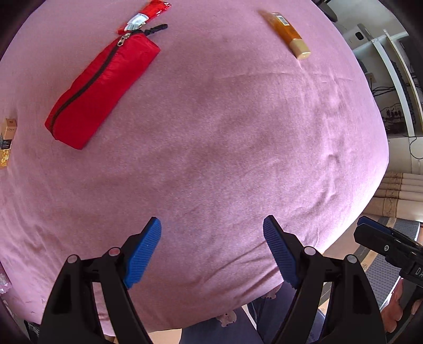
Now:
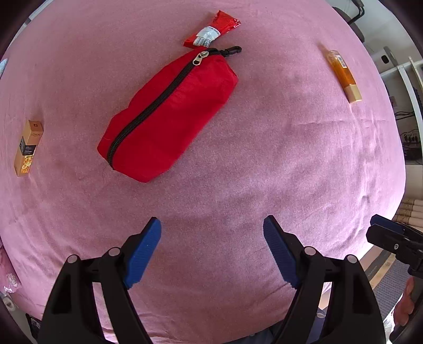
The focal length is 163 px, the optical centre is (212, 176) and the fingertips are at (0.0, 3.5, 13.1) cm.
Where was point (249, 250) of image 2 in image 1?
[177, 211]
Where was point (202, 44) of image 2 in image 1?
[131, 28]
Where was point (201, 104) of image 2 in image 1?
[121, 75]
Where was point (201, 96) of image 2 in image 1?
[122, 69]
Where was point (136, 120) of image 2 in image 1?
[71, 97]
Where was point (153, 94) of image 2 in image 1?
[87, 76]
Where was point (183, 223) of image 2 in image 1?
[109, 183]
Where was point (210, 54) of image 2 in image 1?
[132, 34]
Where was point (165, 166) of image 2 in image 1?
[92, 132]
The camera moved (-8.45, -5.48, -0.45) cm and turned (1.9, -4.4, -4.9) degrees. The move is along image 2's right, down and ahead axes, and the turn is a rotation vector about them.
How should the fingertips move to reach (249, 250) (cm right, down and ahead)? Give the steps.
Same point in image 1: (177, 211)
Lens distortion: too large to triangulate
Depth ≈ 20.6 cm
Right of the camera ≈ 5.2 cm
Down from the camera ≈ 10.2 cm
From the fingertips = (right, down, depth) - fingertips = (5.2, 10.2, 20.6) - (0.0, 3.5, 13.1) = (5.2, 6.7, 7.5) cm
Between the fingers? no
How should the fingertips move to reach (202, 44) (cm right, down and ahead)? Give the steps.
Same point in image 1: (131, 28)
Lens distortion: too large to triangulate
Depth ≈ 17.6 cm
Right of the camera ≈ -1.3 cm
Down from the camera ≈ -19.1 cm
From the fingertips = (right, down, depth) - fingertips = (-1.3, -19.1, 17.6) - (0.0, 3.5, 13.1) = (-1.3, -22.6, 4.5) cm
Between the fingers? no
